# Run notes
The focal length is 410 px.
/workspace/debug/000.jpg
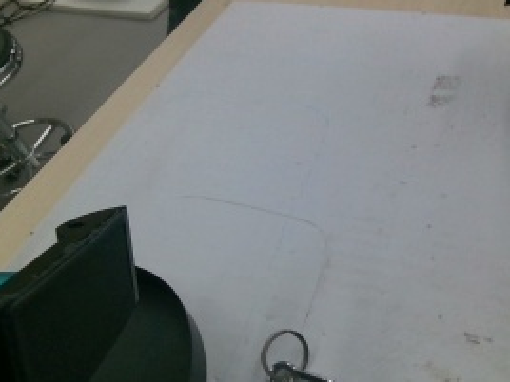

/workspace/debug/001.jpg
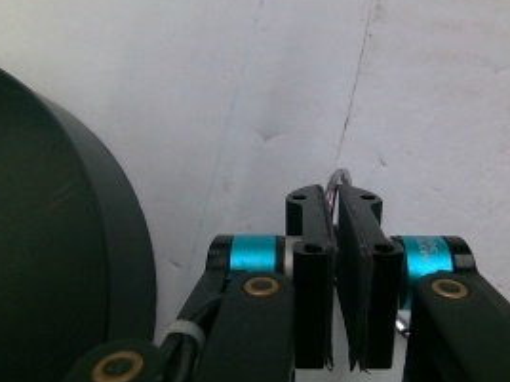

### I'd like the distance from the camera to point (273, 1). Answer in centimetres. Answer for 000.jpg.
58.6

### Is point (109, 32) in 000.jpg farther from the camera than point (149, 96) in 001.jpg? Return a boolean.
true

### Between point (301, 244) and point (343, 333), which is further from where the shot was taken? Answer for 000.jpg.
point (301, 244)

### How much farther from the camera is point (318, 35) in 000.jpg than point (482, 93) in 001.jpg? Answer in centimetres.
35.4

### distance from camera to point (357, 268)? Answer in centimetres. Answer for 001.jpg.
7.6

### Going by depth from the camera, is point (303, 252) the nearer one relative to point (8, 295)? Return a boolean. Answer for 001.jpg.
true

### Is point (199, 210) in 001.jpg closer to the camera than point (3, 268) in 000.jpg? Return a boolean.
true

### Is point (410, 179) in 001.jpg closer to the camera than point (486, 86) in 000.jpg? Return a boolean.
true

